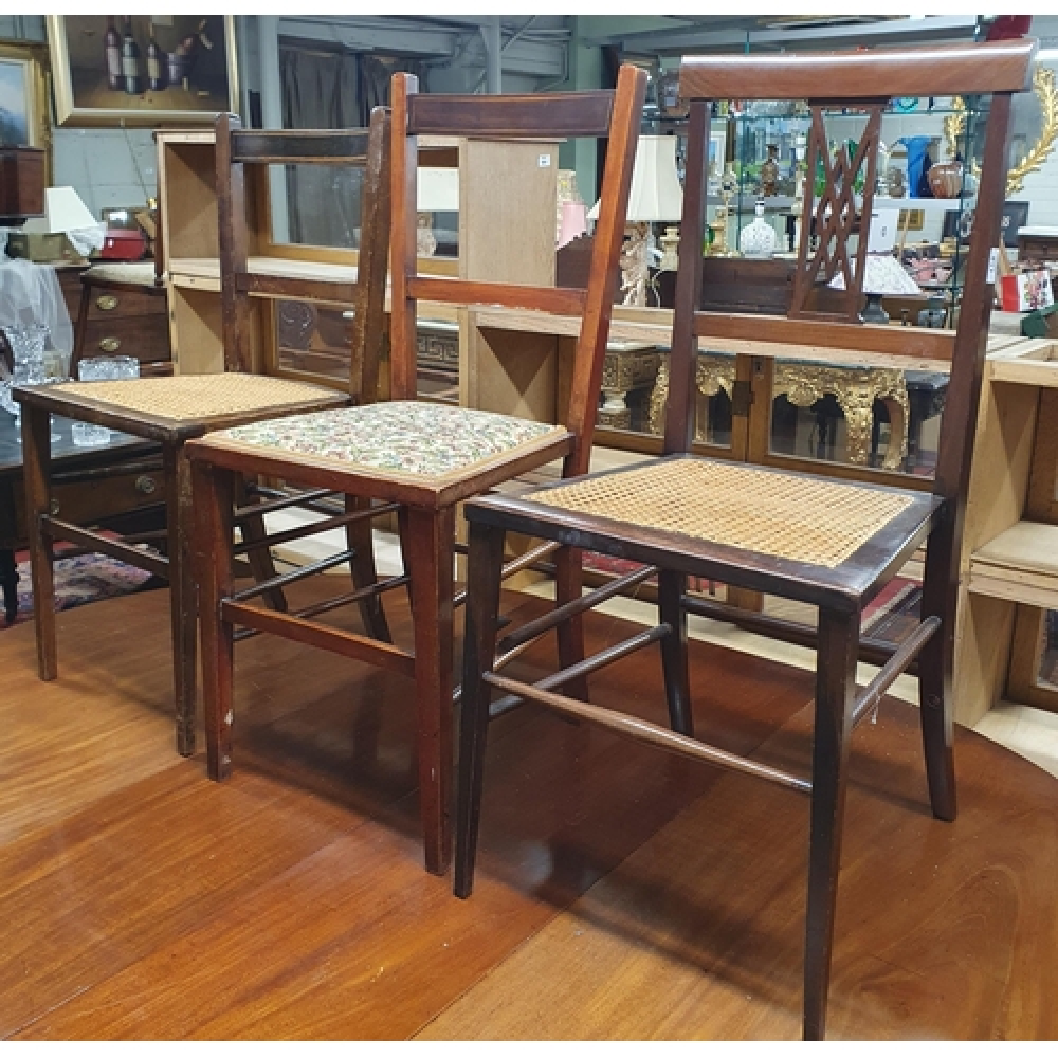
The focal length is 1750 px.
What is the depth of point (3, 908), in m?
1.977
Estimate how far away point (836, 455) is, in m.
2.641
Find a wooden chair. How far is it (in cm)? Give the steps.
Location: (752, 498)
Edge pixels: (464, 896), (904, 58)
Size in pixels = √((904 - 464)² + (896 - 58)²) = 946 px
True size ≈ 105.9 cm
Depth = focal length · true size / size in pixels = 1750 · 105.9 / 946 = 195.9 cm
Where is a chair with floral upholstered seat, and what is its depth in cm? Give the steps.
Location: (424, 428)
Edge pixels: (221, 777), (627, 66)
Size in pixels = √((627 - 221)² + (777 - 66)²) = 819 px
True size ≈ 98.3 cm
Depth = focal length · true size / size in pixels = 1750 · 98.3 / 819 = 210.0 cm
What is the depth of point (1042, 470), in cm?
248.8
